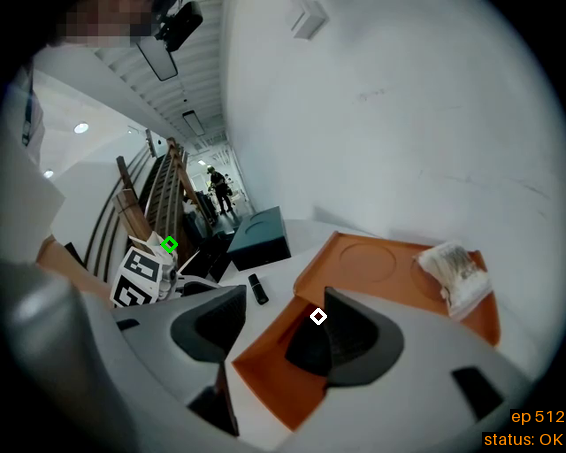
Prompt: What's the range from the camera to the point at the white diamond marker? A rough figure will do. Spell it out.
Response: One hundred seventy-two millimetres

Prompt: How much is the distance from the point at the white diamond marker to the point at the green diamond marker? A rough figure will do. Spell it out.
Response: Two thousand thirty-three millimetres

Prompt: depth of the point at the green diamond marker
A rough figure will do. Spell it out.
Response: One thousand four hundred sixty millimetres

